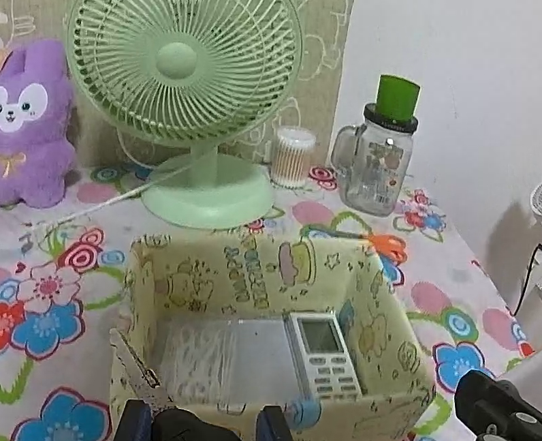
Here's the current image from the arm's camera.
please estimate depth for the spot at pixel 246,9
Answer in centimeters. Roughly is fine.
About 32 centimeters
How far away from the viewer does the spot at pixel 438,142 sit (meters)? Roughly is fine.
About 0.70 meters
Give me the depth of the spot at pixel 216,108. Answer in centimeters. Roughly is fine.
About 37 centimeters
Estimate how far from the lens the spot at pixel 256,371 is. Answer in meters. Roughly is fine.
About 0.32 meters
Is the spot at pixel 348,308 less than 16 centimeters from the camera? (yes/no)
No
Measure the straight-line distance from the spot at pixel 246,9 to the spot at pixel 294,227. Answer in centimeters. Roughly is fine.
About 28 centimeters
